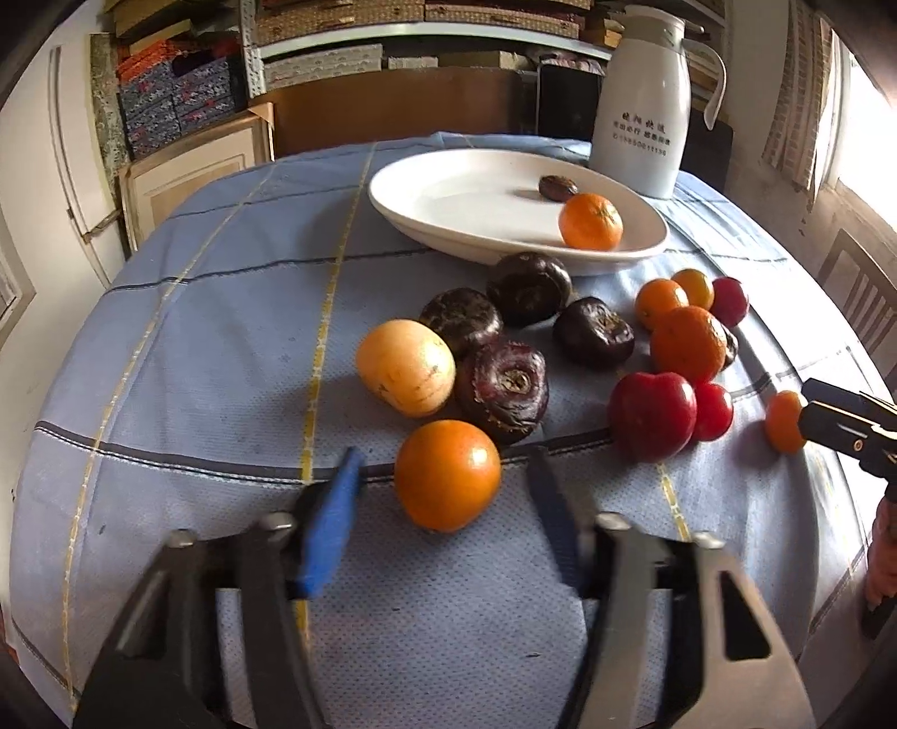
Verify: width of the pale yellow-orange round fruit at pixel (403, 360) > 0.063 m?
no

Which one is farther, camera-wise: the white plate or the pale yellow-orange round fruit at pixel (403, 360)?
white plate

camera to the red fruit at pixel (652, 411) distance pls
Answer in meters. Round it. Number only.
0.12

